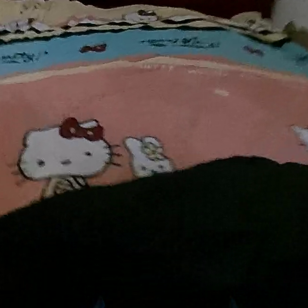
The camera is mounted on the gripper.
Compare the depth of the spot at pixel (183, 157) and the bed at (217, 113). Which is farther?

The bed at (217, 113)

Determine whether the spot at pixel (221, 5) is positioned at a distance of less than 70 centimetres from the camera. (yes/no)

No

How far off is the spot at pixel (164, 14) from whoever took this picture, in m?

1.088 metres

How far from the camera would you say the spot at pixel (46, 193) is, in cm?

34.1 centimetres

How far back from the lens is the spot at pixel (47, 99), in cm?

52.7 centimetres

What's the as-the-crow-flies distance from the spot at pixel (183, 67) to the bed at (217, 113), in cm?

21.6 centimetres

